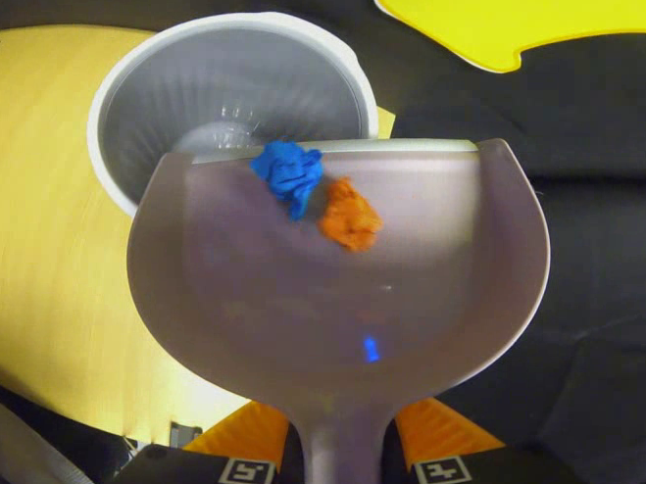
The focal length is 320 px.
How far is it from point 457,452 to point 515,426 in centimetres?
55.4

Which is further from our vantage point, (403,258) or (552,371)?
(552,371)

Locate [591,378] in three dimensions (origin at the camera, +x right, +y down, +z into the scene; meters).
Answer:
(0.439, 0.257, 0.324)

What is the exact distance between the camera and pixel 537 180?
42.5 cm

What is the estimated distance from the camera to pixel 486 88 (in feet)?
0.911

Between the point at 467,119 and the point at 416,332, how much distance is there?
35.7cm

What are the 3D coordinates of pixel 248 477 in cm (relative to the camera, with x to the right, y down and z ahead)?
(-2.1, 7.1, 6.0)

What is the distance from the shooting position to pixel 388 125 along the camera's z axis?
0.469 metres

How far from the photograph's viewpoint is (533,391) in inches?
15.99

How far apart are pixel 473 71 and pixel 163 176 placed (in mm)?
311

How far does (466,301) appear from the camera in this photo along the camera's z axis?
155 millimetres

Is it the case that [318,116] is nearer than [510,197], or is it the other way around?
[510,197]

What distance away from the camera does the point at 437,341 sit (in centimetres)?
14.7

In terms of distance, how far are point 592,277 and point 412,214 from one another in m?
0.418

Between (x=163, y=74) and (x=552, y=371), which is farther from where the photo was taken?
(x=552, y=371)

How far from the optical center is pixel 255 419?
0.101 meters

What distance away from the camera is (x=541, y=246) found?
126 mm
